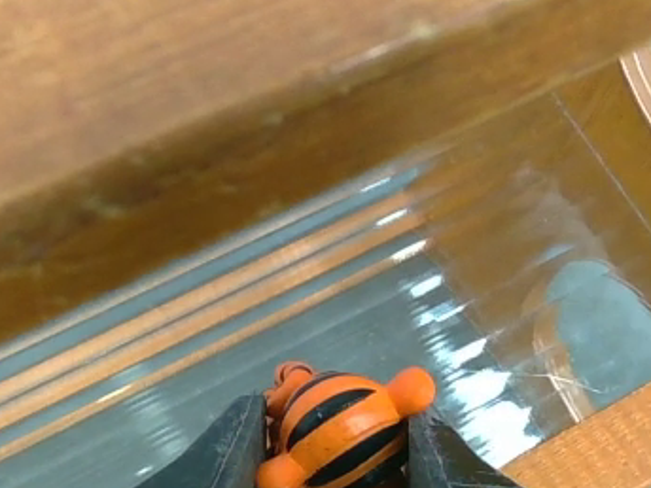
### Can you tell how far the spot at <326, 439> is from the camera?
120 mm

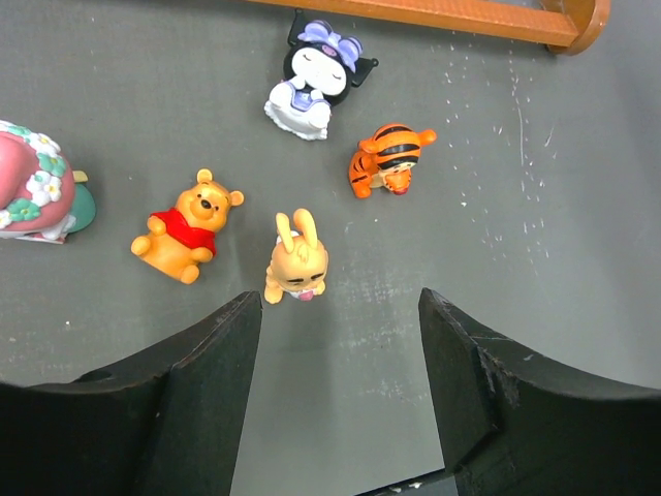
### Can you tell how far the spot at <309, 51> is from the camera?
193 mm

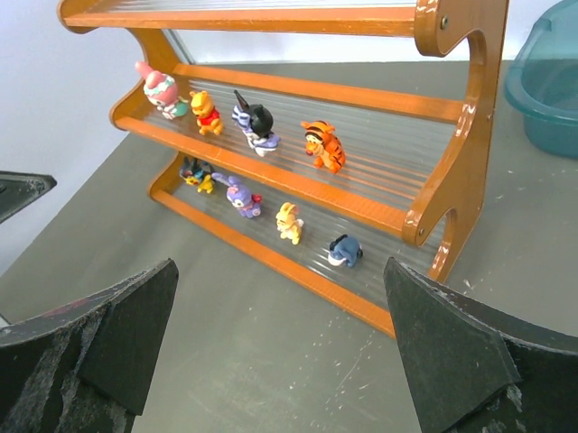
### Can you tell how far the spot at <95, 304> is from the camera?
94 mm

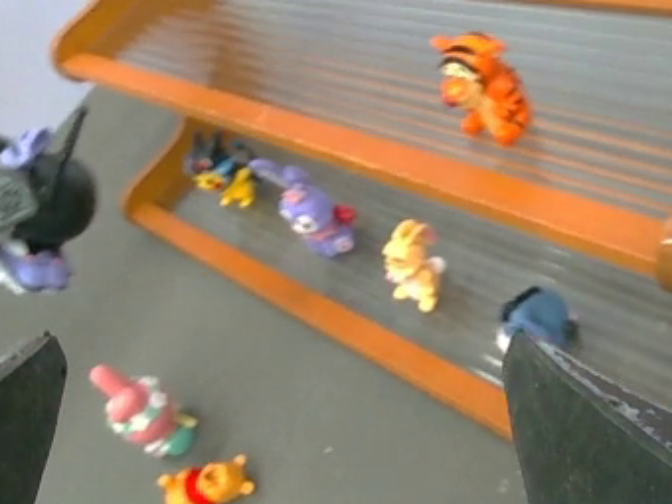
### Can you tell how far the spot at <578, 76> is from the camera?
341 mm

